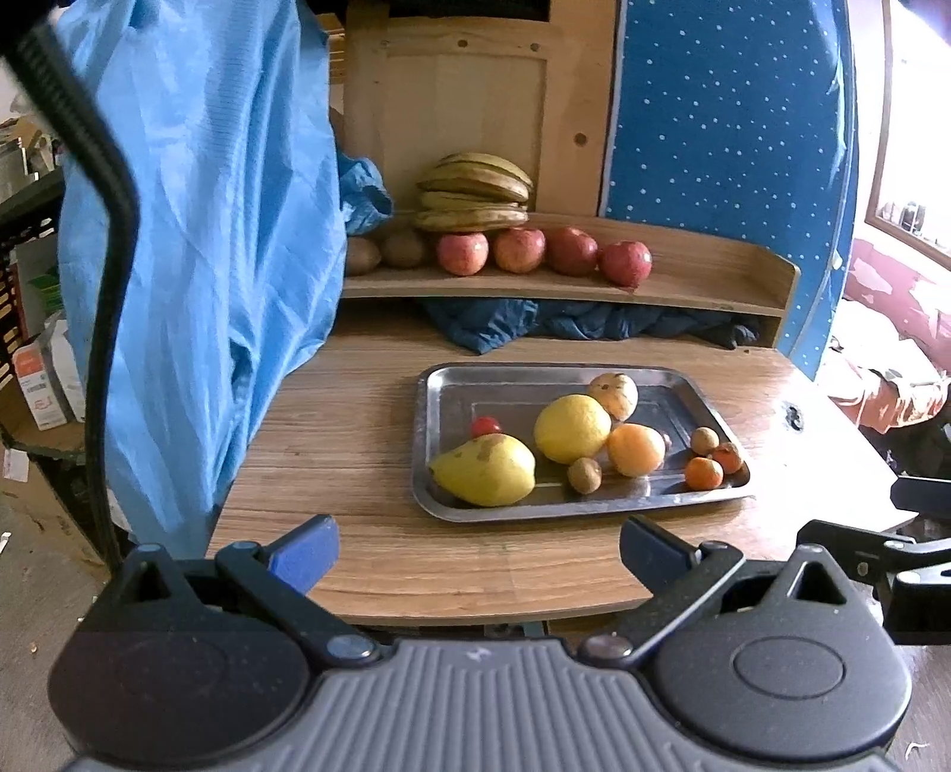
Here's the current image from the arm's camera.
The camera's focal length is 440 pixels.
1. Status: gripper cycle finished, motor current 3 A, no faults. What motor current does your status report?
3 A
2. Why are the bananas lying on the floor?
The bananas aren't on the floor; they're up by the wooden shelf, above the apples.
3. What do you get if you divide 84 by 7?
84 divided by 7 is 12.
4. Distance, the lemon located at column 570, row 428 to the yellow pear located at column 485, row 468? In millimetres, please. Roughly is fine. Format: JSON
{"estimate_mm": 82}
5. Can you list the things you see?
Metal tray, assorted fruit, bananas, apples, wooden shelf, table, blue cloths
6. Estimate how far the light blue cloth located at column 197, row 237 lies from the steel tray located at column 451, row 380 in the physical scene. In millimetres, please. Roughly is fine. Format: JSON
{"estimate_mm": 280}
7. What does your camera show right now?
My gripper is facing a wooden table with a metal tray of fruit, and behind it is a shelf holding apples and bananas, with blue cloths hanging on either side.
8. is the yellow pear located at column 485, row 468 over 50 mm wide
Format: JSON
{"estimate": true}
